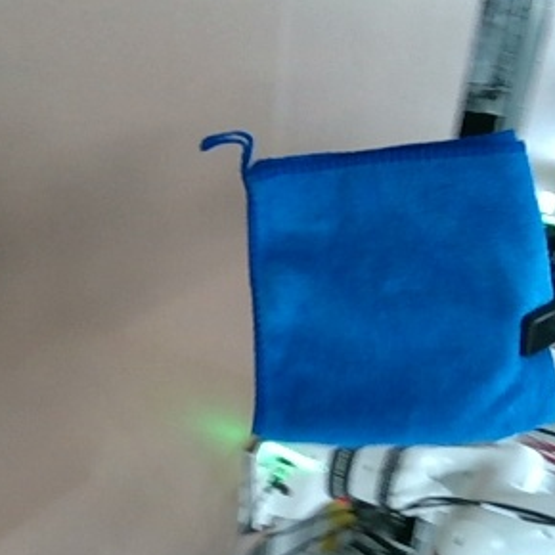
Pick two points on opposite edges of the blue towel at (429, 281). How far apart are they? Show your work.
Physical span ~ 15.2 cm
Opposite edges: (254, 294), (548, 273)
Apparent span = sqrt((548 - 254)**2 + (294 - 273)**2) = 295 px
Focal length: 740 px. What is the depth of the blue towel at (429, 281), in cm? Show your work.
Depth = focal length * physical span / apparent span = 740 * 15.2 / 295 = 38.1 cm
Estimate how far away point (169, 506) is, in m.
0.941
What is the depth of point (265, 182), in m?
0.389
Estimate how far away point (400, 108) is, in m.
1.240
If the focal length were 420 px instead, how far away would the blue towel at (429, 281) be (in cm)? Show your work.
Depth = focal length * physical span / apparent span = 420 * 15.2 / 295 = 21.6 cm
